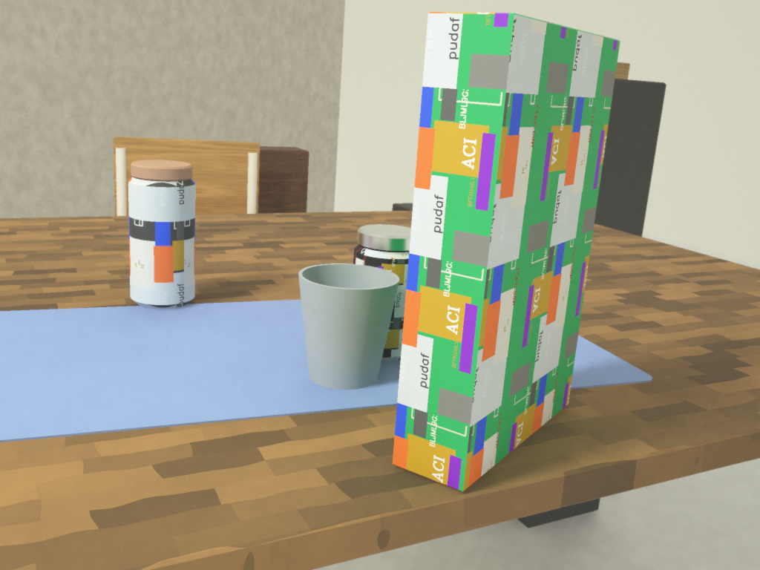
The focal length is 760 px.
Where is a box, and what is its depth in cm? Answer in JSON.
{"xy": [498, 235], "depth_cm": 45.7}
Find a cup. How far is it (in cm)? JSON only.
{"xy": [346, 322], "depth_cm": 61.5}
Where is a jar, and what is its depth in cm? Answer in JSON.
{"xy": [162, 233], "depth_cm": 79.0}
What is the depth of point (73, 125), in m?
3.548
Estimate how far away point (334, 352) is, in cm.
62.7
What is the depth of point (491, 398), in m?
0.500
